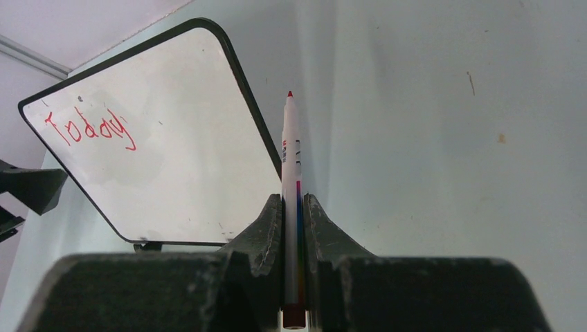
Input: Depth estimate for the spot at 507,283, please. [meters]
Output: 0.033 m
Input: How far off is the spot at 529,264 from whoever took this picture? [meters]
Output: 0.213 m
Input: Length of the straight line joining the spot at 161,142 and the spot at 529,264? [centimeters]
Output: 31.0 cm
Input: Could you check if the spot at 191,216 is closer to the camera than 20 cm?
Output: no
